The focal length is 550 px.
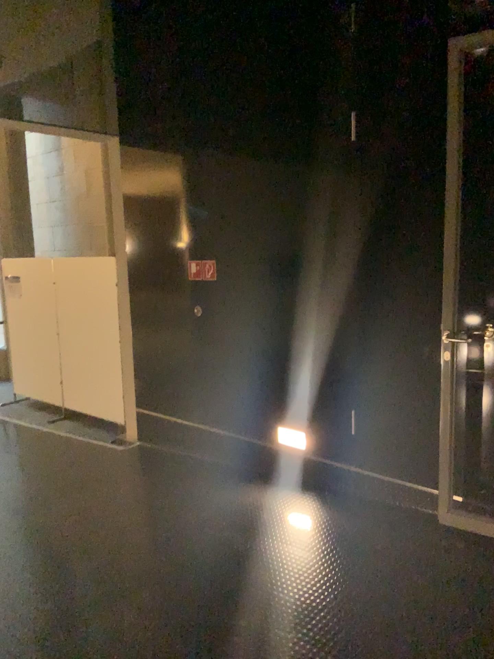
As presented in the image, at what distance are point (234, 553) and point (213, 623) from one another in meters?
0.61

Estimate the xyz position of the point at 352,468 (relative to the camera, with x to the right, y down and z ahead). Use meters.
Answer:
(0.71, 0.97, 3.64)

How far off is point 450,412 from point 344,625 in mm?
1189

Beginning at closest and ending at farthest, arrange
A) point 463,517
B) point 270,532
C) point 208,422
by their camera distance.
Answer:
point 463,517, point 270,532, point 208,422

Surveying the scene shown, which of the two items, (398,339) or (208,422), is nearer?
(398,339)

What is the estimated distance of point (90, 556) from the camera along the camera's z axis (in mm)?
3062

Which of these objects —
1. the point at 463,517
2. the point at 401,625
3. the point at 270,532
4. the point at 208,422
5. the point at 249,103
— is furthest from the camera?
the point at 208,422

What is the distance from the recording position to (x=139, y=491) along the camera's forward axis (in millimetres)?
3922

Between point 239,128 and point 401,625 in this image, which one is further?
point 239,128

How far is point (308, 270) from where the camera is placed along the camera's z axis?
12.0 ft

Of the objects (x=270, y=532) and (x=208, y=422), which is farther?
(x=208, y=422)

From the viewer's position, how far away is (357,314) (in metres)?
3.46

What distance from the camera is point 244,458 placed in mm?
4238

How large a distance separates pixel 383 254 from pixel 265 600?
1.99 meters

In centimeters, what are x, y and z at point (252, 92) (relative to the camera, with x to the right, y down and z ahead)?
(4, -159, 380)

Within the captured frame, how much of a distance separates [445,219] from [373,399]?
125 centimetres

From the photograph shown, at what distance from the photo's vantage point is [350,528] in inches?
126

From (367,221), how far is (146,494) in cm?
239

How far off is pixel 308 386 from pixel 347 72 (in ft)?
6.64

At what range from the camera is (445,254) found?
2.79 m

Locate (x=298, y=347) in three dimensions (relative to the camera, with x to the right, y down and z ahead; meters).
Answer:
(0.36, 0.18, 3.81)

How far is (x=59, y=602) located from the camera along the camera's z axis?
8.71 ft

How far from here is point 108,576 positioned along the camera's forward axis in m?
2.85
